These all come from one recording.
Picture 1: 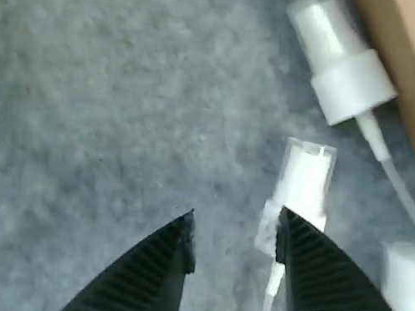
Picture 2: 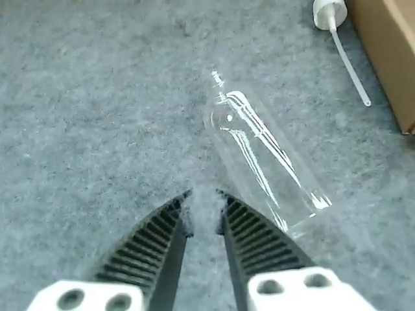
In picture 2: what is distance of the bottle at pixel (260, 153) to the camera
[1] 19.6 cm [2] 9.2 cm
[1]
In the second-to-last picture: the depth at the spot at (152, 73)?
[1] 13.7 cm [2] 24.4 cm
[1]
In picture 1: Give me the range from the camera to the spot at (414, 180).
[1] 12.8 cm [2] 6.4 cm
[1]
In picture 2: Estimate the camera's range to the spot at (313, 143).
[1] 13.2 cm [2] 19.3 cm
[2]
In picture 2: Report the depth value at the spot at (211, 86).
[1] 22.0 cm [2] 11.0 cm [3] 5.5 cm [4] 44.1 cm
[1]
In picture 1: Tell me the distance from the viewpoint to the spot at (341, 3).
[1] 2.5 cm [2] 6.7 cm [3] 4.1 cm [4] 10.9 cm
[4]
